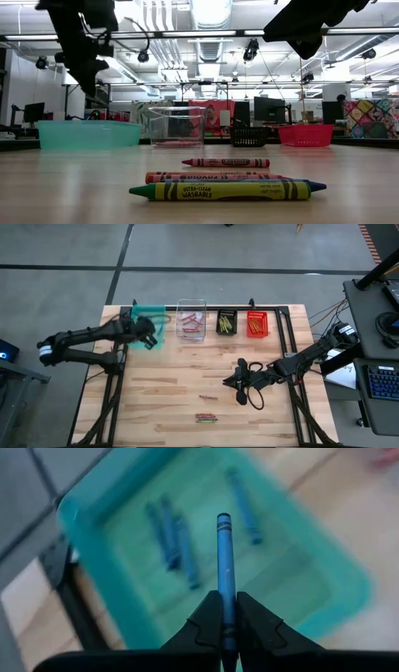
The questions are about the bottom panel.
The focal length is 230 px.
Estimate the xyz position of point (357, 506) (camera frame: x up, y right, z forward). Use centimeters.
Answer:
(5.0, 14.9, 21.4)

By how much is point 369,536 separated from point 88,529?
0.301 meters

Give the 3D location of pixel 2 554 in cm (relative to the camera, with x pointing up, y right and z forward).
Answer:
(4.0, -139.9, 169.5)

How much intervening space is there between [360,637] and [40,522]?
1.884m

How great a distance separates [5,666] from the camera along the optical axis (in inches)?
59.03

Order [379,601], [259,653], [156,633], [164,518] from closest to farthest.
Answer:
[259,653] < [379,601] < [156,633] < [164,518]

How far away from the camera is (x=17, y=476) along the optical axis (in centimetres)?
178.2

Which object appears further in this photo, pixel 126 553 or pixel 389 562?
pixel 126 553

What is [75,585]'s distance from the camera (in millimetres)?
307

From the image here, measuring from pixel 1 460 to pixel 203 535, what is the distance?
237.6 centimetres

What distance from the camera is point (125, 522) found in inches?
12.06

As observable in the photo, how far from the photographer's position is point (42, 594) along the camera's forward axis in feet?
1.104

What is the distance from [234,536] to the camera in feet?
0.829

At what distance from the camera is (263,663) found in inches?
2.40

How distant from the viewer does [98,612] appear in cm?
29.8

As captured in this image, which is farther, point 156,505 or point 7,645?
point 7,645

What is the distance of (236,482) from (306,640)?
0.737ft

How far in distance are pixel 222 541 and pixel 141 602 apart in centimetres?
18.5

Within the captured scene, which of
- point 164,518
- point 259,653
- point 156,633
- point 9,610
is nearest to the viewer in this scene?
point 259,653

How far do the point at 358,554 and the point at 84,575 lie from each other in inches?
12.46

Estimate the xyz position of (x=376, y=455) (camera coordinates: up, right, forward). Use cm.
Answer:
(9.9, 16.8, 21.5)

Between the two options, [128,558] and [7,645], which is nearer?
[128,558]

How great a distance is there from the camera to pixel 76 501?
266 mm
